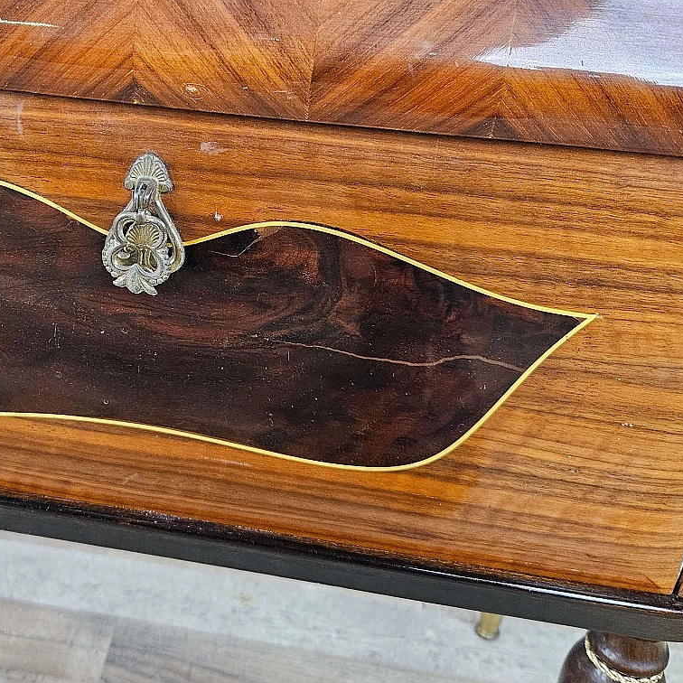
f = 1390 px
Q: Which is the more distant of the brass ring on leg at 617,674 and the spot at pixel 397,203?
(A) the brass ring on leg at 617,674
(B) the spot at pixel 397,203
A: A
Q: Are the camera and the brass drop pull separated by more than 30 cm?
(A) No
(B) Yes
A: B
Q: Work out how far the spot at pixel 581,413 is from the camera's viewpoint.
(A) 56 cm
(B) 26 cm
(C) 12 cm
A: A
